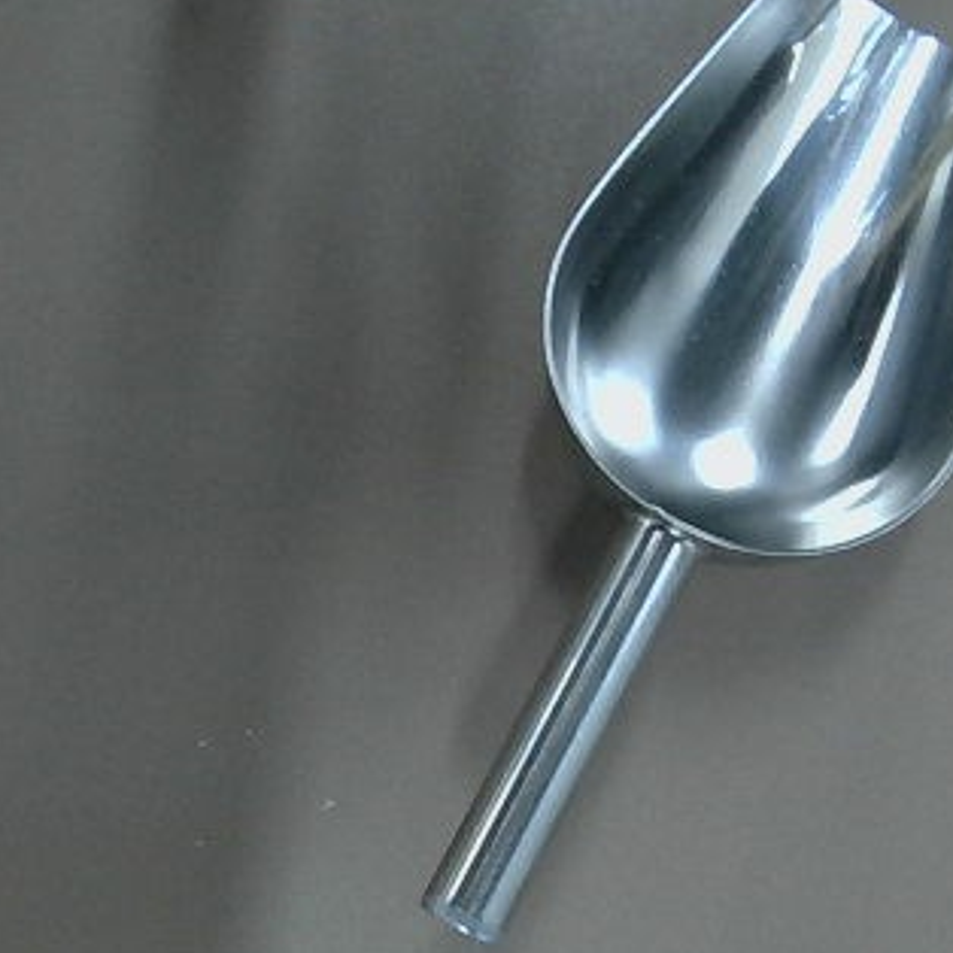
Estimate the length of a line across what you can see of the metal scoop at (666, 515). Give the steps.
Actual size ≈ 23.1 cm
Edge pixels: (443, 918), (933, 38)
Size in the image = √((933 - 443)² + (918 - 38)²) = 1007 px
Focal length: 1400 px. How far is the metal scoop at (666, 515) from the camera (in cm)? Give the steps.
Distance from the camera = focal length × actual size / size in the image = 1400 × 23.1 / 1007 = 32.1 cm
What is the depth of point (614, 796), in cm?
34.2
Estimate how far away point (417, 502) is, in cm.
34.0
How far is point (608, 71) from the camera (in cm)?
34.0
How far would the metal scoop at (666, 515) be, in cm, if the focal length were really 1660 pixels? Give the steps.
Distance from the camera = focal length × actual size / size in the image = 1660 × 23.1 / 1007 = 38.1 cm
